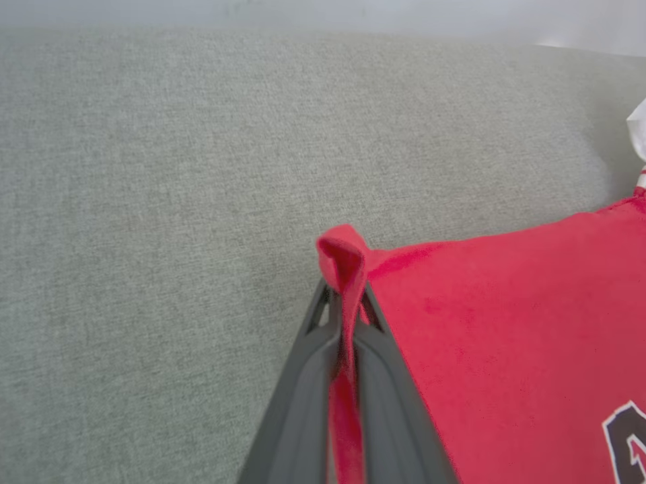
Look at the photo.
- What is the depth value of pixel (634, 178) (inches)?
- Maybe 8.7 in.
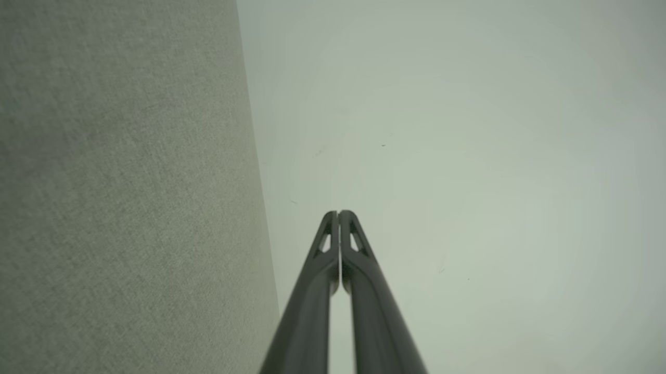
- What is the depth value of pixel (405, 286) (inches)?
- Maybe 28.3 in.
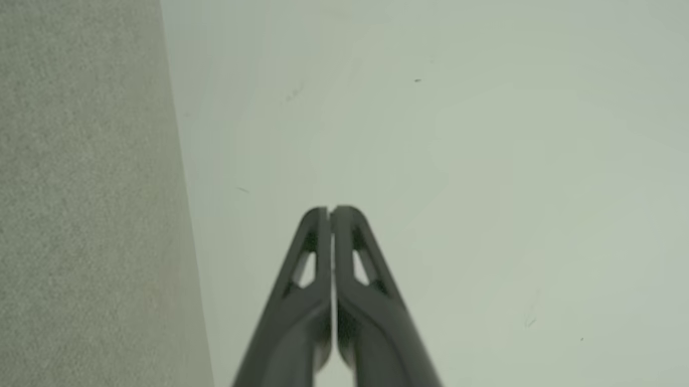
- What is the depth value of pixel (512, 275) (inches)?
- Maybe 26.6 in.
